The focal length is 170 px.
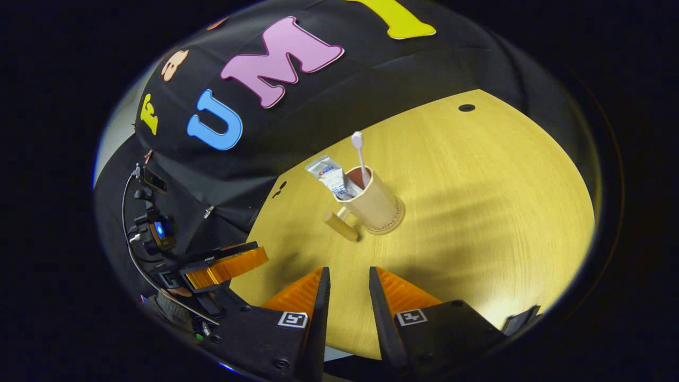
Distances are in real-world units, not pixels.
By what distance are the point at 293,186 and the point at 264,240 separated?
0.284 m

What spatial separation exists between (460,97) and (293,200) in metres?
0.732

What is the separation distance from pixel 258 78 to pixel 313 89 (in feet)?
0.686

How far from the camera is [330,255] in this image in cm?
32.3

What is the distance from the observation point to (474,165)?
0.229 meters

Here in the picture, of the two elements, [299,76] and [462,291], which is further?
[299,76]

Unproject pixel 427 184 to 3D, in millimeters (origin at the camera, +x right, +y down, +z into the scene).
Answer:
(160, -23, 282)

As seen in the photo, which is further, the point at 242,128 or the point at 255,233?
the point at 255,233

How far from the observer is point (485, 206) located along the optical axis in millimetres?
181

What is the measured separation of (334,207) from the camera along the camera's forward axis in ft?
1.401

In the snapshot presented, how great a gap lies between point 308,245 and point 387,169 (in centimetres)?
28.0

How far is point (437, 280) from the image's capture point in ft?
0.551

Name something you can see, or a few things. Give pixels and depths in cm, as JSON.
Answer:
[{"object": "thin round coaster", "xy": [386, 228], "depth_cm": 27.7}]

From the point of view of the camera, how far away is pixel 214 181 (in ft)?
2.734

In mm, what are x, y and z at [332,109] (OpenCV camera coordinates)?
(-26, -355, 542)

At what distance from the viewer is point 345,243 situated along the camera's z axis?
0.322 metres

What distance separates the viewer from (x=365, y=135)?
1.921ft

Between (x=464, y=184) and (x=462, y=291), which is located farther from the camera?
(x=464, y=184)
